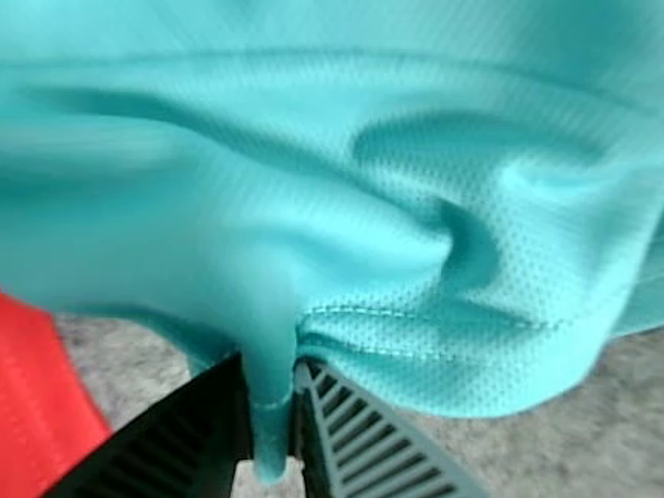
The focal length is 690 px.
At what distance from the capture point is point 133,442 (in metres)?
0.100

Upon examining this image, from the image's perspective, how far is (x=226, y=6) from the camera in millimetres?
114

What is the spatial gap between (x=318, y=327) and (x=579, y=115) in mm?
57

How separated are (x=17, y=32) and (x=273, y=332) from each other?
67 mm

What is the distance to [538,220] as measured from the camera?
0.120 meters

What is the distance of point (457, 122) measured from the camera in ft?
0.394

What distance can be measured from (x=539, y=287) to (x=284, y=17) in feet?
0.204

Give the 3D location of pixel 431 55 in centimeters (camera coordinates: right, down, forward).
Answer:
(1.6, -3.2, 11.7)

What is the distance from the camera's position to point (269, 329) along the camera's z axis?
4.90 inches

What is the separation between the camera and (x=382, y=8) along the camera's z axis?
11.4 centimetres

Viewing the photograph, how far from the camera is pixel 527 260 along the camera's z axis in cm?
12.0

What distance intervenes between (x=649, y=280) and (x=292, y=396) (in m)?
0.067

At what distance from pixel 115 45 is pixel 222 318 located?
0.050 metres

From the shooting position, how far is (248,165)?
12.0cm

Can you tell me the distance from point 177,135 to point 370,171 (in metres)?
0.034

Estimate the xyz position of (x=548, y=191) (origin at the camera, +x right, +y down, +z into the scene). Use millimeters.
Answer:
(36, -10, 120)

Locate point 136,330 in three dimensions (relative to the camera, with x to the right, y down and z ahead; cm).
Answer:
(-4.0, 1.7, 13.9)

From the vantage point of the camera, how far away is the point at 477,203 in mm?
119
